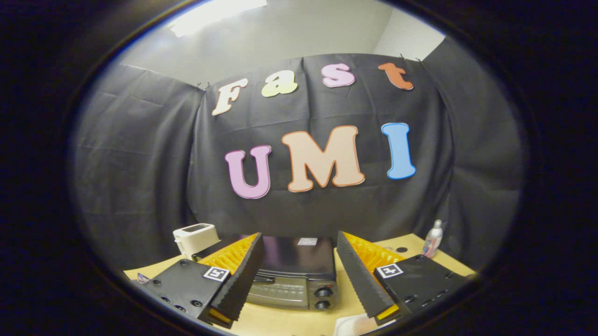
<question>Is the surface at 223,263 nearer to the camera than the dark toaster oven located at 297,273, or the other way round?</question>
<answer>The surface at 223,263.</answer>
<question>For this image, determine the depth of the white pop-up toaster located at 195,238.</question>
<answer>46.9cm.</answer>
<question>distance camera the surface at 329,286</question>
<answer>18.6cm.</answer>
